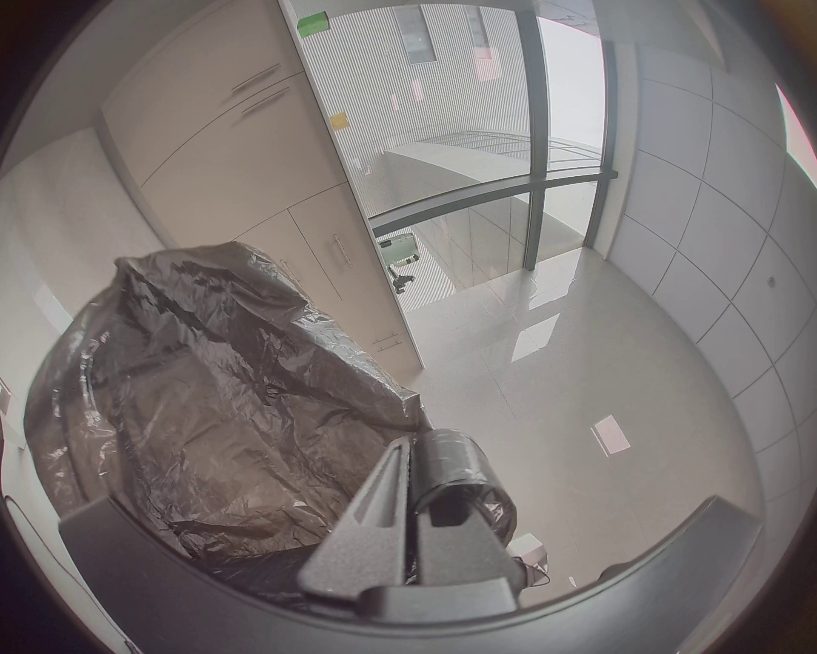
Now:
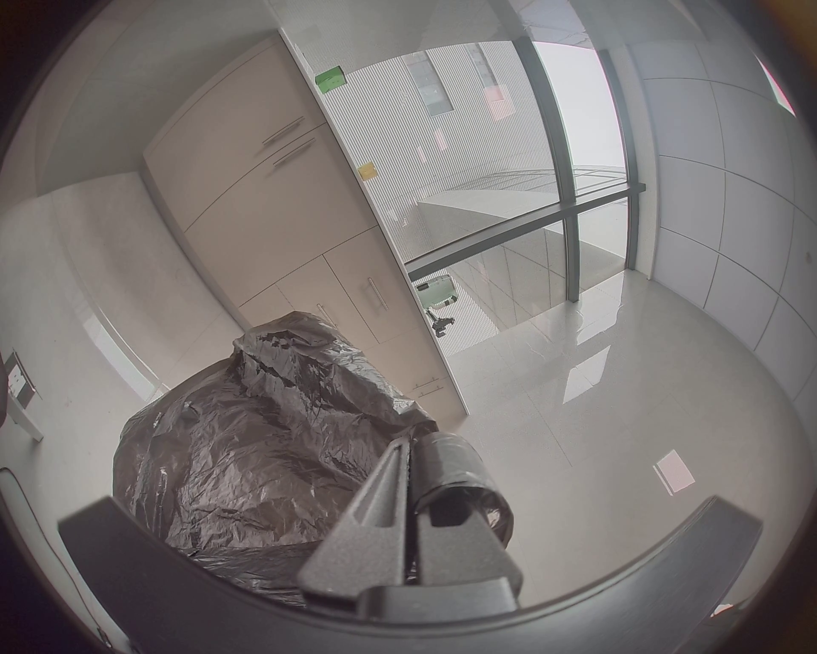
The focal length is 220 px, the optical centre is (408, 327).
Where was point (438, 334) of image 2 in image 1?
[398, 290]
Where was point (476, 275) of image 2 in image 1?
[438, 233]
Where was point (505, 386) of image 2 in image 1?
[459, 343]
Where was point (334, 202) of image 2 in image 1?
[303, 155]
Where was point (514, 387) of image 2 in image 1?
[467, 344]
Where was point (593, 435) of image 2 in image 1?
[536, 392]
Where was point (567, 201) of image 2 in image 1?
[538, 174]
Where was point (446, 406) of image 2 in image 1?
[403, 360]
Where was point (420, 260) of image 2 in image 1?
[384, 216]
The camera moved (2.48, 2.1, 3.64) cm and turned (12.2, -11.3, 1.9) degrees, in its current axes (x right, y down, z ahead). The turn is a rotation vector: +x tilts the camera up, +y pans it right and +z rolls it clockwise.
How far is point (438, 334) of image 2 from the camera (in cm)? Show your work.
Match in image 1: (398, 290)
Lens distortion: small
Without the rotation = (398, 290) rotated by (-12.2, 11.3, -1.9) degrees = (441, 337)
Disparity in x = 441 - 438 = 3 px, too small to triangulate
Depth ~ 145.4 cm
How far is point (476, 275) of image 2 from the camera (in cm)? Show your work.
Match in image 1: (438, 233)
Lens distortion: small
Without the rotation = (438, 233) rotated by (-12.2, 11.3, -1.9) degrees = (478, 280)
Disparity in y = 280 - 275 = 5 px, too small to triangulate
Depth ~ 147.6 cm
